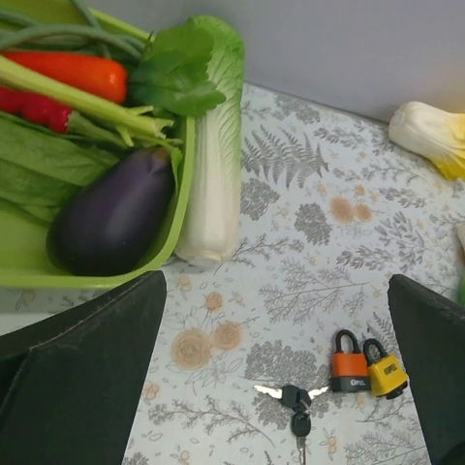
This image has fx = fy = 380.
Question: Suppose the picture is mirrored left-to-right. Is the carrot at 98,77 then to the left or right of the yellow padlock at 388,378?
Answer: Right.

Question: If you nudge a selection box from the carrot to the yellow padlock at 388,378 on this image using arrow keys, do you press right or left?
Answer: Right.

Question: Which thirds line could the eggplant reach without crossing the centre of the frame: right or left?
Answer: Left.

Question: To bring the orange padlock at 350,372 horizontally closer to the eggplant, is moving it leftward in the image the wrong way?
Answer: No.

